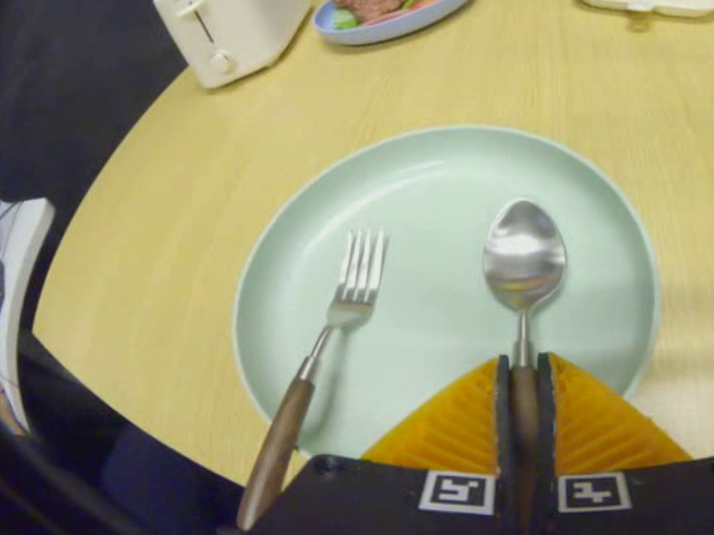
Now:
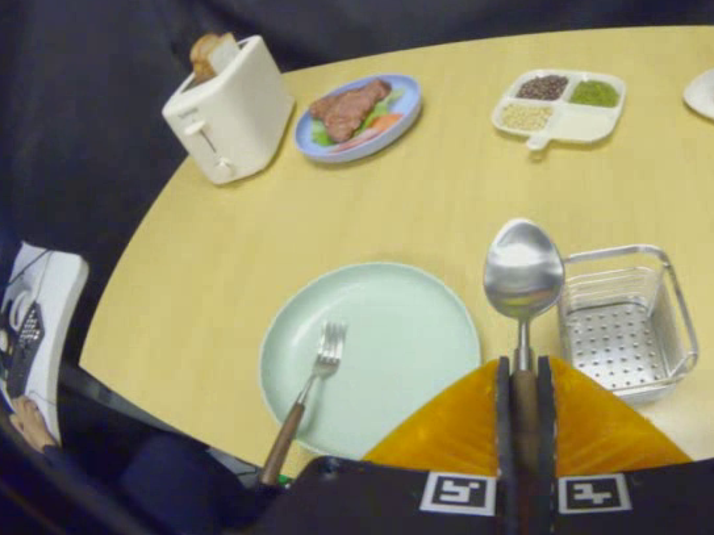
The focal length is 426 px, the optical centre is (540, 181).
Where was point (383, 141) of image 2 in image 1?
[430, 16]
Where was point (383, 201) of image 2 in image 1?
[437, 78]
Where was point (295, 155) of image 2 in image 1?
[312, 42]
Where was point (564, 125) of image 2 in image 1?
out of view
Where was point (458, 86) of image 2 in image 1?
out of view
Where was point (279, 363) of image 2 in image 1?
[268, 305]
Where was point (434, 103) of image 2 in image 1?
out of view
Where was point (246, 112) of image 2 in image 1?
out of view
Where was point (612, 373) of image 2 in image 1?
out of view
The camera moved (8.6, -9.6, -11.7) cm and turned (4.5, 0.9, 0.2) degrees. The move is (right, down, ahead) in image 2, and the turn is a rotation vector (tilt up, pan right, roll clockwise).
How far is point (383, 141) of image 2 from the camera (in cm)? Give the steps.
Same point in image 1: (430, 16)
Lens distortion: too large to triangulate
Depth ≈ 50.8 cm
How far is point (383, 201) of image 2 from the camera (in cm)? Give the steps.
Same point in image 1: (437, 78)
Lens distortion: too large to triangulate
Depth ≈ 45.2 cm
